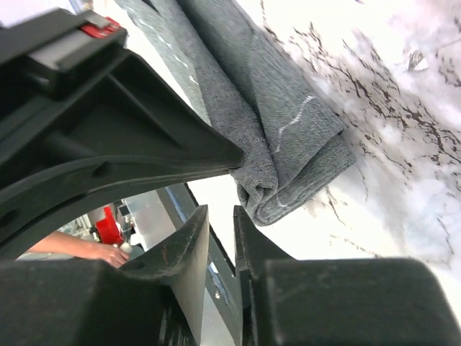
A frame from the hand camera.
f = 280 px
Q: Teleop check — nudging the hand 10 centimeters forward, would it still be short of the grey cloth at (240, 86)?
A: nope
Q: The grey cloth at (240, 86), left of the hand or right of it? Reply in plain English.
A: Right.
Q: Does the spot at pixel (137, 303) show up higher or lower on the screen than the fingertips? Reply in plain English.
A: The spot at pixel (137, 303) is lower in the frame.
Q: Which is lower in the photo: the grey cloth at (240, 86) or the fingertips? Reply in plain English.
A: The fingertips are lower in the photo.
